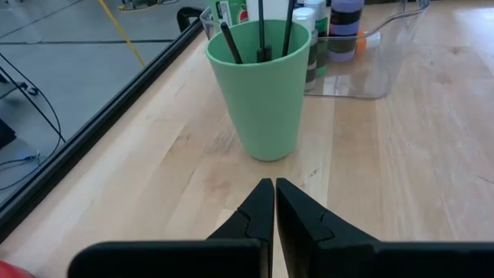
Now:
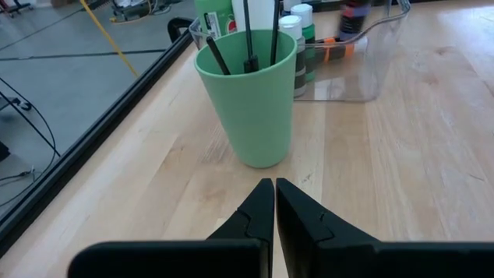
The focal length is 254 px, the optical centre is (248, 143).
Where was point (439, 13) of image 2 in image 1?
[455, 11]
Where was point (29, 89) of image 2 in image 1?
[36, 75]
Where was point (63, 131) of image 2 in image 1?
[69, 117]
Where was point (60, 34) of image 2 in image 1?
[68, 20]
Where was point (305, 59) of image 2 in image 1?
[317, 53]
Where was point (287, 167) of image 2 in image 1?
[294, 162]
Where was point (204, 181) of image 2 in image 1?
[209, 171]
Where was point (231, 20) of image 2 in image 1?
[243, 10]
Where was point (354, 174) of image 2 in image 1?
[362, 171]
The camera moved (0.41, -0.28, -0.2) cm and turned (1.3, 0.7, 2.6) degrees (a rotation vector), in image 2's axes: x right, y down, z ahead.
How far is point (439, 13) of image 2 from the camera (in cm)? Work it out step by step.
In image 1: (455, 11)
Lens distortion: small
Without the rotation = (455, 11) rotated by (-1.3, -0.7, -2.6) degrees = (442, 11)
Parallax in x = 442 - 439 = 3 px, too small to triangulate
Depth: about 46.9 cm
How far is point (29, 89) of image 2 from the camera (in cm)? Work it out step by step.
In image 1: (36, 75)
Lens distortion: small
Without the rotation = (36, 75) rotated by (-1.3, -0.7, -2.6) degrees = (29, 90)
Parallax in y = 90 - 89 = 1 px, too small to triangulate
Depth: about 257.4 cm
